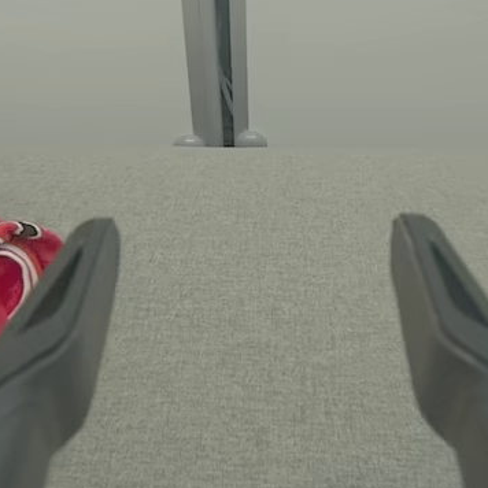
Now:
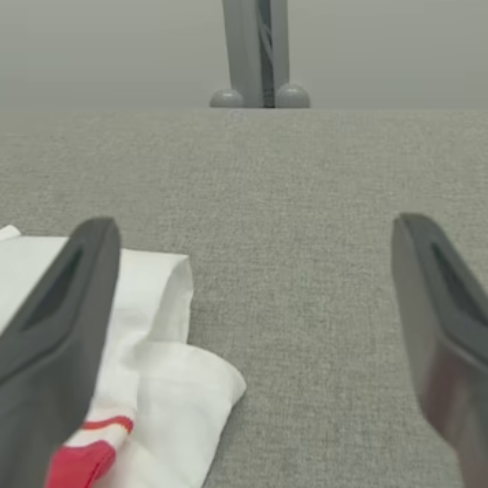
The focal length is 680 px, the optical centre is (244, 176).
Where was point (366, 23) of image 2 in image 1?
[319, 73]
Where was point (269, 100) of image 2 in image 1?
[230, 145]
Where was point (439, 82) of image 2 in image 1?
[386, 128]
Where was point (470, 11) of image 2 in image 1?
[414, 63]
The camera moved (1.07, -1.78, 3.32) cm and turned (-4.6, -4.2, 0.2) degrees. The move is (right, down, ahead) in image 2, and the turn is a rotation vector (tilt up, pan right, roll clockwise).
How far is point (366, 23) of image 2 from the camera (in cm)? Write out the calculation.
In image 1: (319, 73)
Lens distortion: small
Without the rotation = (319, 73) rotated by (4.6, 4.2, -0.2) degrees = (371, 15)
Disparity in y = 15 - 23 = -8 px, too small to triangulate
Depth ≈ 71.4 cm
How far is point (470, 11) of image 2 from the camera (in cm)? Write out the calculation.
In image 1: (414, 63)
Lens distortion: small
Without the rotation = (414, 63) rotated by (4.6, 4.2, -0.2) degrees = (471, 2)
Disparity in y = 2 - 11 = -9 px, too small to triangulate
Depth ≈ 68.9 cm
